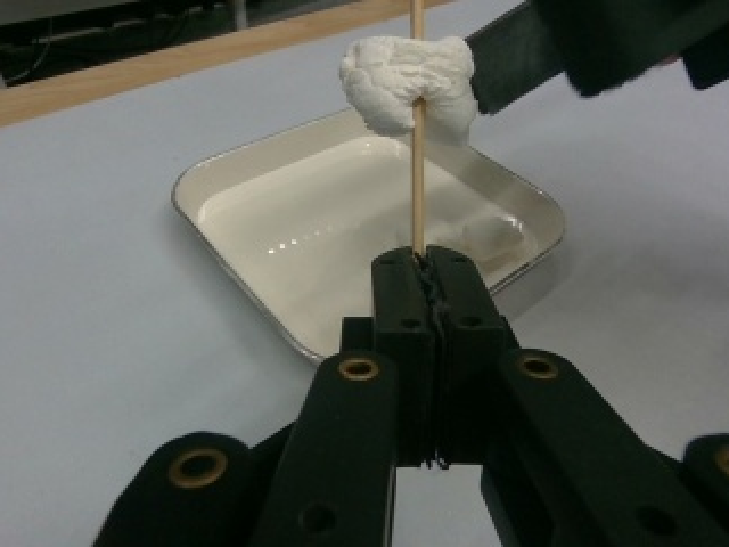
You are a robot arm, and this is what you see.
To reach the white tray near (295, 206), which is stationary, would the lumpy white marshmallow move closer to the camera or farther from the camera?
Farther
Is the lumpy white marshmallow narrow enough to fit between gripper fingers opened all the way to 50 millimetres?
Yes
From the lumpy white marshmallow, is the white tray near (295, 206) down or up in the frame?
Down
